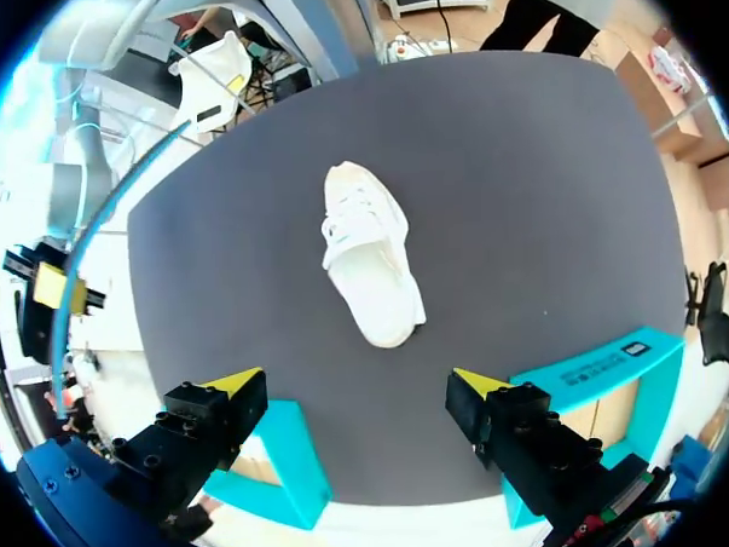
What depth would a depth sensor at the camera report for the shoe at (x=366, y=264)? About 12.7 inches.
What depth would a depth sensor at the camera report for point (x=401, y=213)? About 15.5 inches.
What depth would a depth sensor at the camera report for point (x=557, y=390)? About 10.4 inches.
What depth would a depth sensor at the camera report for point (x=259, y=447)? About 16.2 inches.
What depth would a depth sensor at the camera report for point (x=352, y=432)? About 17.3 inches.
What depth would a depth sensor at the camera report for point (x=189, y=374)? About 21.8 inches.
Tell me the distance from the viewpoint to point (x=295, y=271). About 17.9 inches.
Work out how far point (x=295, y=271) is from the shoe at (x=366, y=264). About 7.3 inches.
